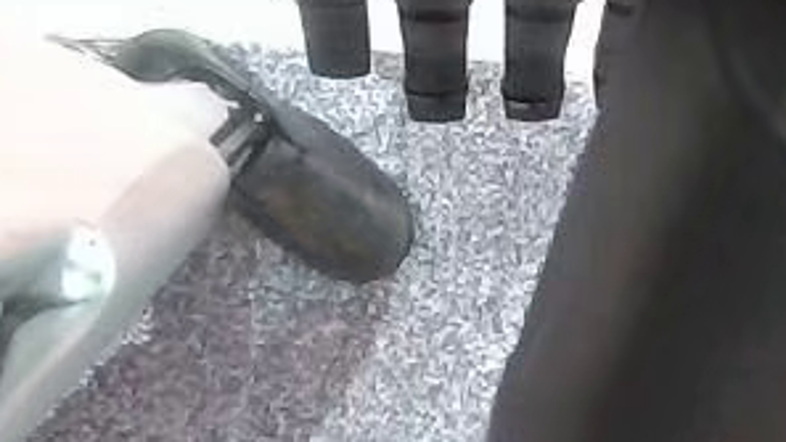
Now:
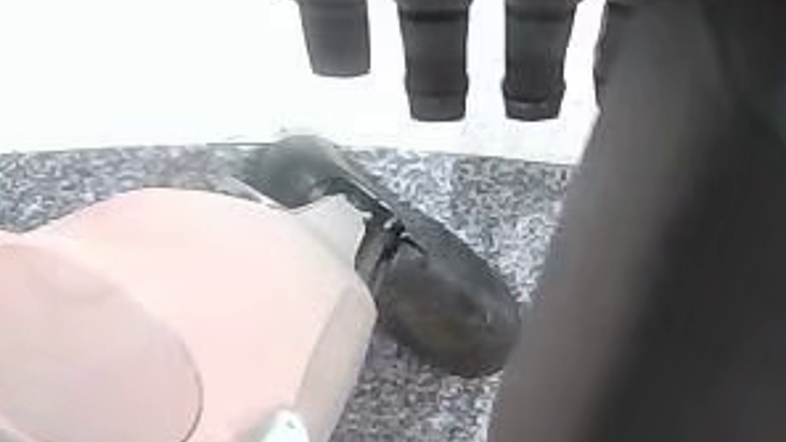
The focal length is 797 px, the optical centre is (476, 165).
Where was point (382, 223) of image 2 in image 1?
[251, 114]
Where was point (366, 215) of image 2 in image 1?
[232, 104]
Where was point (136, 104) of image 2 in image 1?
out of view
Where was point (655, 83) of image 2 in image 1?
on the gripper
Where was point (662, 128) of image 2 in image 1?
on the gripper
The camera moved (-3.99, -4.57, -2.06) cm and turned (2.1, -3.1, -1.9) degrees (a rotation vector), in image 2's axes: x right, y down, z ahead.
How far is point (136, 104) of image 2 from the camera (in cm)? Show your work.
Same point in image 1: out of view, so can't triangulate
Estimated depth ≈ 46.6 cm
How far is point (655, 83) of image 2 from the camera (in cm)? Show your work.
Same point in image 1: it moves with the camera, so can't triangulate
Estimated depth ≈ 6.2 cm
